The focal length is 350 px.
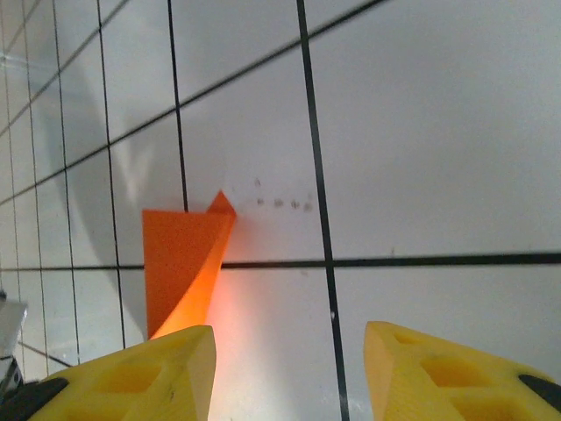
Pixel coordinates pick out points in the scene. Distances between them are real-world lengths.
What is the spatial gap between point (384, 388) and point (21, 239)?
1.729 feet

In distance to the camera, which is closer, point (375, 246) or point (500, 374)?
point (500, 374)

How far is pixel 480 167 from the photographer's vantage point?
111 millimetres

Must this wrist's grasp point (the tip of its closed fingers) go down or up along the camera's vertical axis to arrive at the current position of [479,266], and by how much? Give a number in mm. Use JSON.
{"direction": "up", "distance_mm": 17}

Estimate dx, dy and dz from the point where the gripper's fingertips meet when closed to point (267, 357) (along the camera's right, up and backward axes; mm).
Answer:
(-8, -38, -81)

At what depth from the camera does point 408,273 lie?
0.418ft

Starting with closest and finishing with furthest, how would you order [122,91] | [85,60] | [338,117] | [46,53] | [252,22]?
1. [338,117]
2. [252,22]
3. [122,91]
4. [85,60]
5. [46,53]

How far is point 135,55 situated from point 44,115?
0.206m

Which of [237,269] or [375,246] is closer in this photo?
[375,246]

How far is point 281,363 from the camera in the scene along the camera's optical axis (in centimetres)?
16.8

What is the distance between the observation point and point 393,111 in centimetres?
12.9

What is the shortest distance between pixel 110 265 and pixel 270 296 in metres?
0.179

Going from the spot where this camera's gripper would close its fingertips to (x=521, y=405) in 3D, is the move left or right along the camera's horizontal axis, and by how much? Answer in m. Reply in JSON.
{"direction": "right", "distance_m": 0.036}

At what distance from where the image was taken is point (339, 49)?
0.469 feet

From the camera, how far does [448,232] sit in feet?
0.387

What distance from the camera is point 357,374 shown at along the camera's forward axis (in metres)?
0.142

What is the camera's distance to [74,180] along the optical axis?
330 mm

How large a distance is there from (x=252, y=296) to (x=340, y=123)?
96mm

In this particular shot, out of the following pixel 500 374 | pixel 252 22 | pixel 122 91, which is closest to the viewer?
pixel 500 374

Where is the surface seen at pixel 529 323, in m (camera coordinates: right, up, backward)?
(0.076, -0.033, -0.104)

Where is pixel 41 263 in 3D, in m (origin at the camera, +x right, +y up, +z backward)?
(-0.281, -0.058, -0.404)

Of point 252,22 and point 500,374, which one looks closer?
point 500,374

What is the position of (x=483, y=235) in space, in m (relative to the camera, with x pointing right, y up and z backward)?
(0.066, -0.007, -0.111)

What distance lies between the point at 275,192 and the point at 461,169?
0.082m

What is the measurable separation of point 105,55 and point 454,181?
0.287 meters

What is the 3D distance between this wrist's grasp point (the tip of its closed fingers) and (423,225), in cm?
6.5

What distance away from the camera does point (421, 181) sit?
4.87 inches
